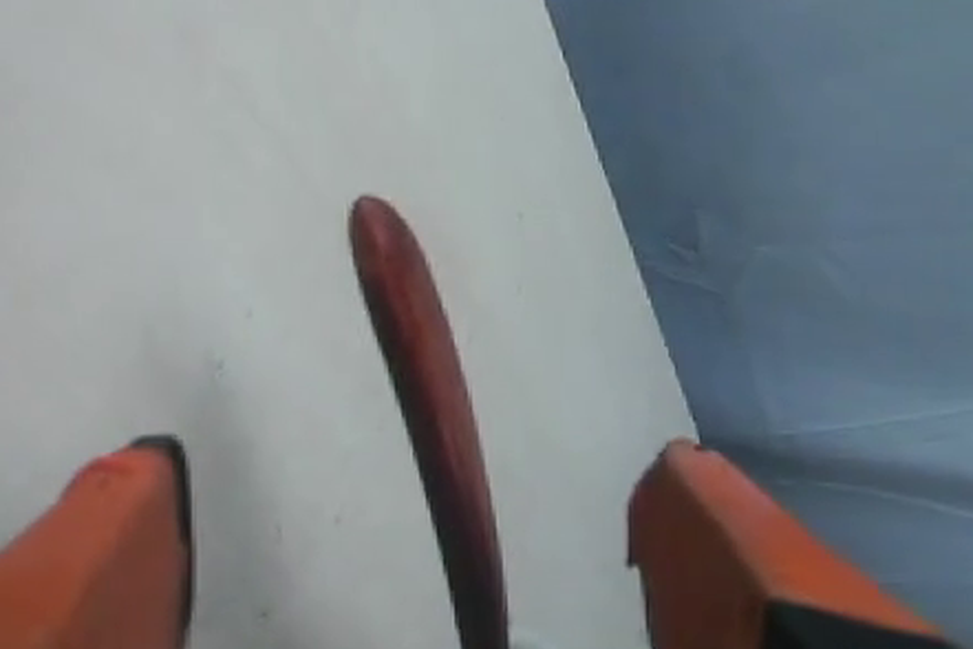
Q: How far is the spoon from where the fingertips are? No need to be exact. Tell me briefly.
A: 27mm away.
